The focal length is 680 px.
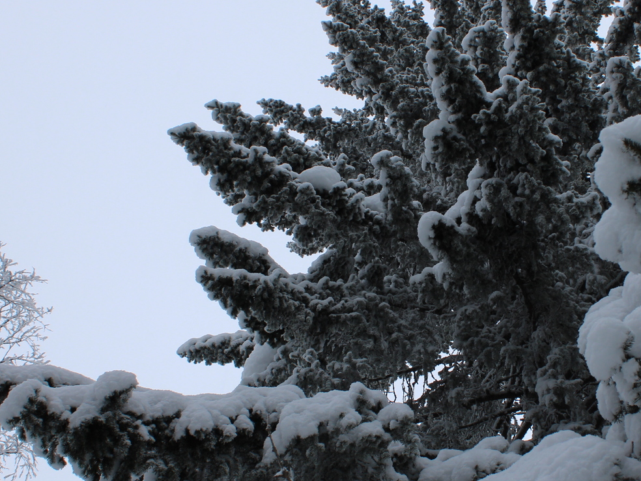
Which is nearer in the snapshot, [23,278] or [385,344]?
[385,344]

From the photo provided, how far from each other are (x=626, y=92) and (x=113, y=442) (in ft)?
13.4

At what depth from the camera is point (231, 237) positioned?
5145mm

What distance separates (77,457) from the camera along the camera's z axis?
327 cm

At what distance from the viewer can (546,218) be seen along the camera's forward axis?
460 centimetres

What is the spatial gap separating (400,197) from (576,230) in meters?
1.78

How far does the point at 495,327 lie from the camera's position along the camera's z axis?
5308mm

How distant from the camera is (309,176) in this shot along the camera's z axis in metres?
5.15

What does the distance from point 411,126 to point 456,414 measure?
104 inches

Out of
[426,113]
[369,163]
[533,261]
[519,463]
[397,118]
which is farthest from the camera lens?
[369,163]

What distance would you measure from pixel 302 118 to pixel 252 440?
5.82m

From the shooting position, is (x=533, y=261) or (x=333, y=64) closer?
(x=533, y=261)

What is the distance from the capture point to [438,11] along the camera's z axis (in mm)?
6883

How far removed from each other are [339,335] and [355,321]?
198 mm

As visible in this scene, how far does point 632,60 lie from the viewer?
20.3 feet

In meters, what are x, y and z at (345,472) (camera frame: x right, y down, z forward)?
(0.15, 1.31, 3.79)

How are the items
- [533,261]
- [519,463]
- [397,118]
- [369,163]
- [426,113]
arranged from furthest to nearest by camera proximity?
1. [369,163]
2. [426,113]
3. [397,118]
4. [533,261]
5. [519,463]

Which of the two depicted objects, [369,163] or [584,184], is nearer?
[584,184]

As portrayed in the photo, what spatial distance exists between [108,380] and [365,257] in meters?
2.65

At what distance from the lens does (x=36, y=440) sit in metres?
3.22

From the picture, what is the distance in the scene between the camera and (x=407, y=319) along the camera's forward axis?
18.4ft

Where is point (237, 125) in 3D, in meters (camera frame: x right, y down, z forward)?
(-0.68, -0.99, 6.00)

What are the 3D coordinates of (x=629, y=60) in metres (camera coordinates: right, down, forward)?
(2.32, -1.35, 4.82)
